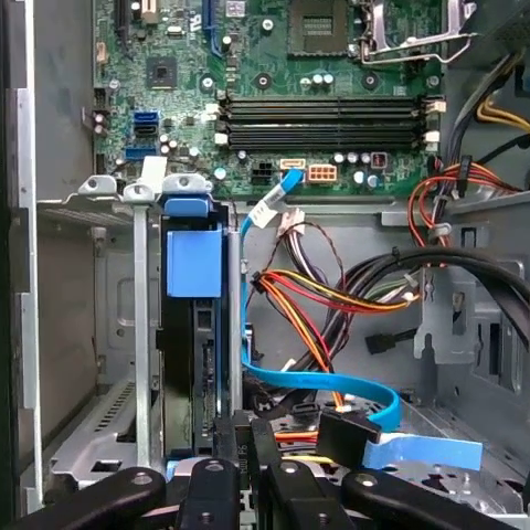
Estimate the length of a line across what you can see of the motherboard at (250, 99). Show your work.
Real size ~ 23.8 cm
Opposite edges: (94, 99), (437, 99)
Size in pixels = 437 - 94 = 343 px
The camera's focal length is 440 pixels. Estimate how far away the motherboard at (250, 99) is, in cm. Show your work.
Depth = focal length * real size / size in pixels = 440 * 23.8 / 343 = 30.5 cm
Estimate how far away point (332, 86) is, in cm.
31.1
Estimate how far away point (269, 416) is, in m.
0.276
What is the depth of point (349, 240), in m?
0.326
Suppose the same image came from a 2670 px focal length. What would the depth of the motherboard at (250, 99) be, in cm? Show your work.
Depth = focal length * real size / size in pixels = 2670 * 23.8 / 343 = 185.3 cm
